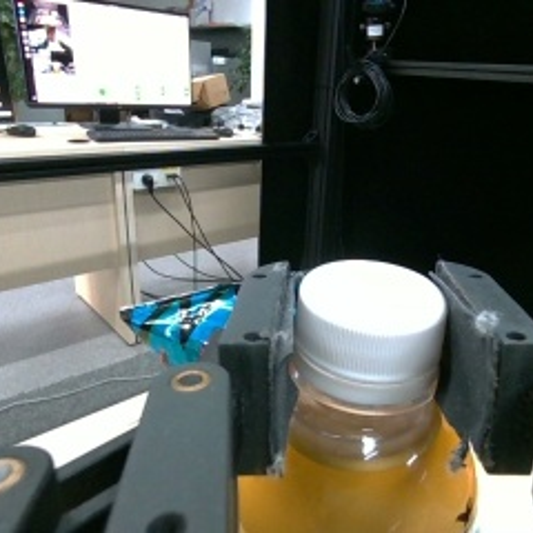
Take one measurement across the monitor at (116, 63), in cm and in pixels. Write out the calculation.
True span ≈ 57.8 cm
Endpoints: (25, 63), (189, 63)
Apparent span = 189 - 25 = 164 px
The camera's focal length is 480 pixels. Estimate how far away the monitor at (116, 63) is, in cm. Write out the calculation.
Distance = focal length × true span / apparent span = 480 × 57.8 / 164 = 169.2 cm
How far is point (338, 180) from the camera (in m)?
1.517
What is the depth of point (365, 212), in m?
1.507
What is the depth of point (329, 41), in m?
1.356
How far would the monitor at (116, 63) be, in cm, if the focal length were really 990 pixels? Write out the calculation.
Distance = focal length × true span / apparent span = 990 × 57.8 / 164 = 348.9 cm
